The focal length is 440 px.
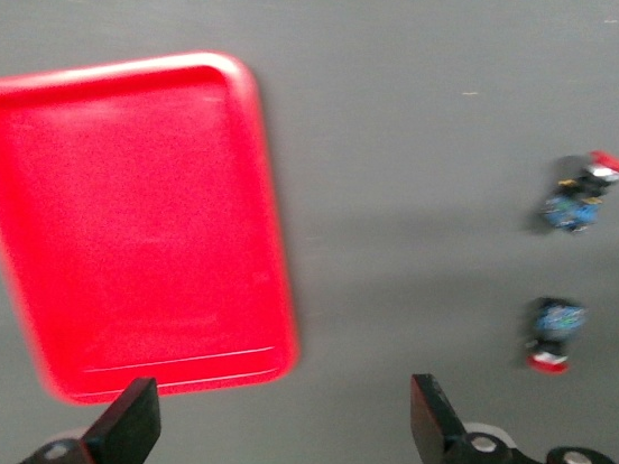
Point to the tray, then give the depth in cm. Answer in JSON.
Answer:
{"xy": [271, 247], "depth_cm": 42.9}

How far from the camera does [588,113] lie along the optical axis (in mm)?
428

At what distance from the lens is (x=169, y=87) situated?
1.341 feet

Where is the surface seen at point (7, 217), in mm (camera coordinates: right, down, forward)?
(-289, -13, 415)

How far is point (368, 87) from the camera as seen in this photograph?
16.42 inches

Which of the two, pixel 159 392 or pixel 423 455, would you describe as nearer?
pixel 423 455

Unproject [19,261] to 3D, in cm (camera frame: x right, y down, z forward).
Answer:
(-28.6, 2.9, 42.7)

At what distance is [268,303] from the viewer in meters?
0.47

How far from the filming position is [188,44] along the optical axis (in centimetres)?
40.3

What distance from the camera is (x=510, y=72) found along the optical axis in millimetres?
417

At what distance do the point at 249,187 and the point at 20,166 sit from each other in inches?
8.75

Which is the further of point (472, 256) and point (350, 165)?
point (472, 256)

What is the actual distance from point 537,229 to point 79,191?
476 millimetres

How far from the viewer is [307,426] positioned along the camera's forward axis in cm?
51.3

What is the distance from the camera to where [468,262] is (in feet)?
1.53

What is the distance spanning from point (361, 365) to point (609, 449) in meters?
0.34

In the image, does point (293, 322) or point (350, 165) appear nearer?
point (350, 165)

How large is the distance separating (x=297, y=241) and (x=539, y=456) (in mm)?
413
